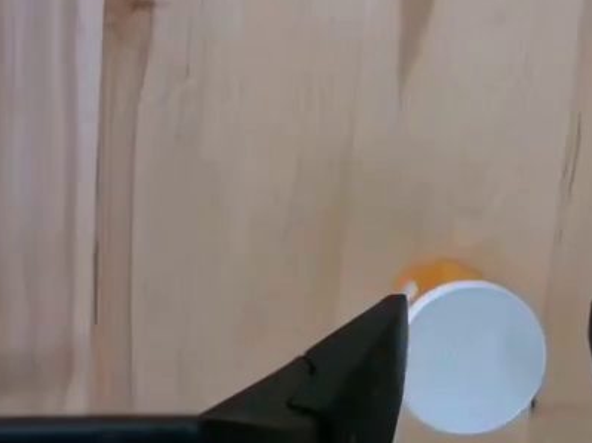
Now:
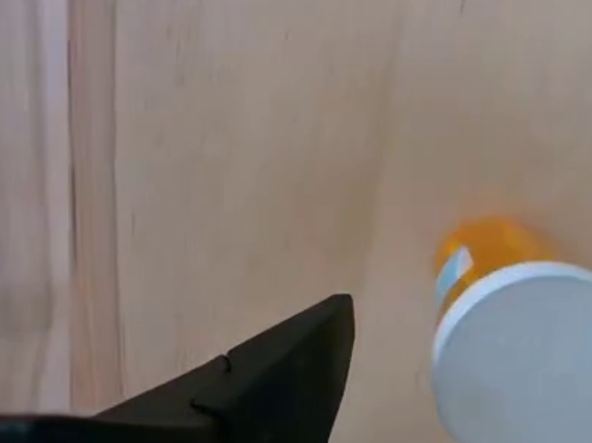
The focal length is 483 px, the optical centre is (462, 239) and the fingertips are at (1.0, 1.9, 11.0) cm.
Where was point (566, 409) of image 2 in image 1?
[489, 385]
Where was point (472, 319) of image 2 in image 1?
[418, 324]
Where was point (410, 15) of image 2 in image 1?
[361, 114]
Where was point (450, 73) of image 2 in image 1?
[394, 153]
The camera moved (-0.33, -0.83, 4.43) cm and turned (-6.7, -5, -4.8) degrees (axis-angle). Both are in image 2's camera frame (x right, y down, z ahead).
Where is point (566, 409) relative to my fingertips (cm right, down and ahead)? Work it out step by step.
Same point in image 1: (489, 385)
Lens distortion: small
With the camera's turn undone = (489, 385) rotated by (6.7, 5, 4.8) degrees = (520, 330)
Parallax in y = 330 - 409 = -79 px
Pixels from centre = 330 - 239 = 91 px
Depth = (focal length * move down - pixels from centre * move ahead) / parallax = (483 * (-0.83) - 91 * 4.43) / (-79) = (-400.89 - 403.13) / (-79) = -804.02 / (-79) = 10.2 cm
Right of the camera = (x - centre x) * depth / focal length = (566 - 462) * 10.2 / 483 = 2.2 cm
Down from the camera = (y - centre y) * depth / focal length = (409 - 239) * 10.2 / 483 = 3.6 cm
From the fingertips = (right, down, depth) - fingertips = (2.2, 3.6, 10.2) - (1.0, 1.9, 11.0) = (1.2, 1.7, -0.8) cm
Would closing now pinch that exact spot? maybe
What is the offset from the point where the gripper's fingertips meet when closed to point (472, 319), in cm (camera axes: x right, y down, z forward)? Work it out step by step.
Same point in image 1: (418, 324)
Lens distortion: small
With the camera's turn undone = (418, 324) rotated by (6.7, 5, 4.8) degrees = (456, 264)
Parallax in y = 264 - 319 = -55 px
Pixels from centre = 264 - 239 = 25 px
Depth = (focal length * move down - pixels from centre * move ahead) / parallax = (483 * (-0.83) - 25 * 4.43) / (-55) = (-400.89 - 110.75) / (-55) = -511.64 / (-55) = 9.3 cm
Right of the camera = (x - centre x) * depth / focal length = (472 - 462) * 9.3 / 483 = 0.2 cm
Down from the camera = (y - centre y) * depth / focal length = (319 - 239) * 9.3 / 483 = 1.5 cm
From the fingertips = (right, down, depth) - fingertips = (0.2, 1.5, 9.3) - (1.0, 1.9, 11.0) = (-0.8, -0.4, -1.7) cm
Would closing now pinch that exact spot? yes
